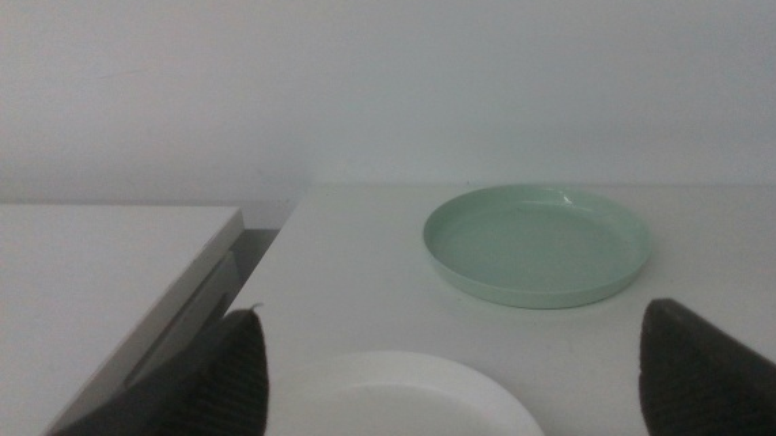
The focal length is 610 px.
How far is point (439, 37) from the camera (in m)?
0.604
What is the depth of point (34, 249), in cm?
57.4
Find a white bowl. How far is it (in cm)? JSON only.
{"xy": [407, 395], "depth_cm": 37.7}
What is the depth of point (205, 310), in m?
0.548
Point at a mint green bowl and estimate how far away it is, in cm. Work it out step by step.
Pixel: (536, 242)
Edge pixels: (427, 247), (650, 247)
Apparent size = 650 - 427 = 223 px
Actual size ≈ 18.8 cm
Distance = focal length × actual size / apparent size = 610 × 18.8 / 223 = 51.4 cm
